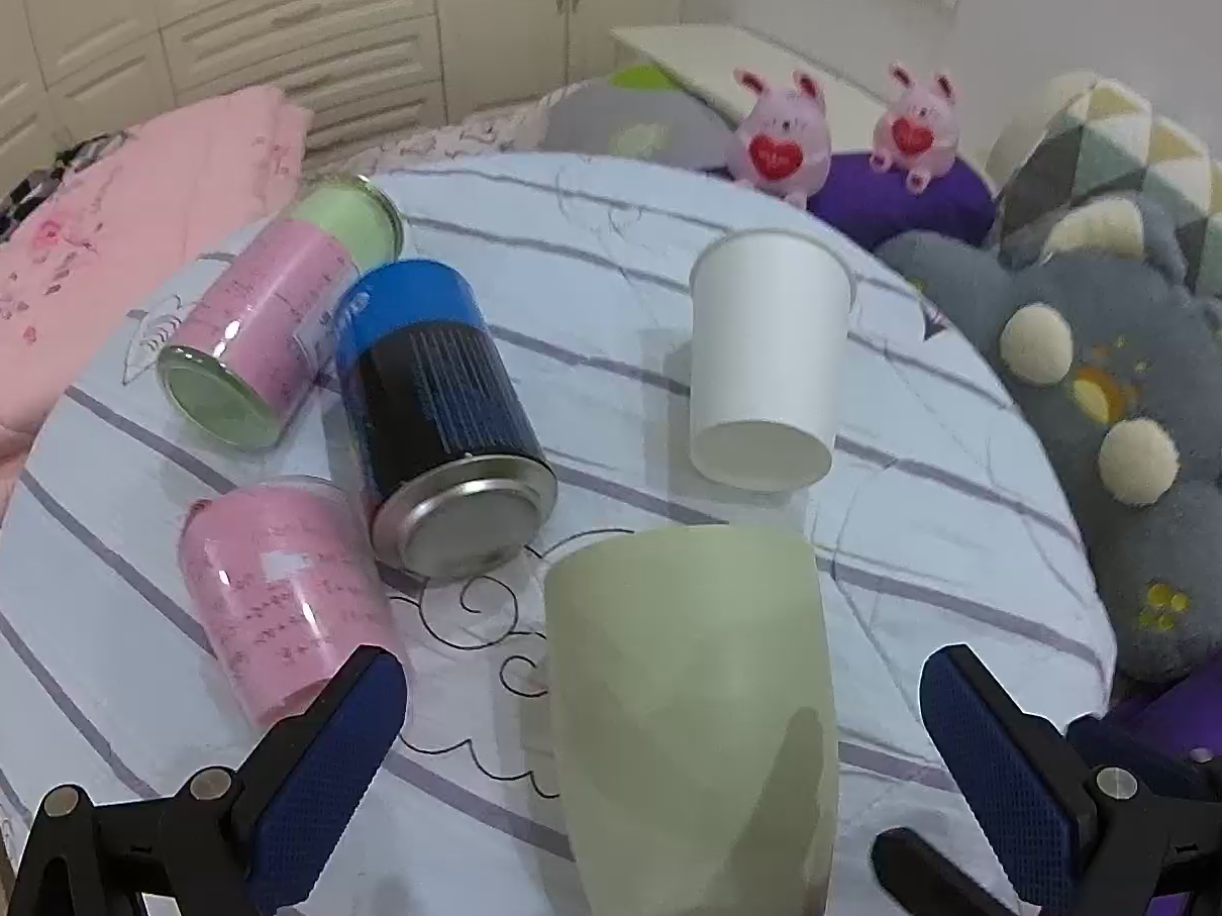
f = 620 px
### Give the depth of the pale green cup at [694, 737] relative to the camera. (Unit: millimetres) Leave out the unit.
122

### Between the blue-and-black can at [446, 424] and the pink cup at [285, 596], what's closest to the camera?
pink cup

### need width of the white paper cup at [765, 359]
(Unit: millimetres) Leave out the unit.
58

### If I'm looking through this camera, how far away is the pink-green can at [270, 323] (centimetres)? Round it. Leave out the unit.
21

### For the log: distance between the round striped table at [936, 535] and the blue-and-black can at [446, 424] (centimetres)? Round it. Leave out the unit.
19

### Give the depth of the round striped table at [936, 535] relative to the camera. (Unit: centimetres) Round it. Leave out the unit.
24

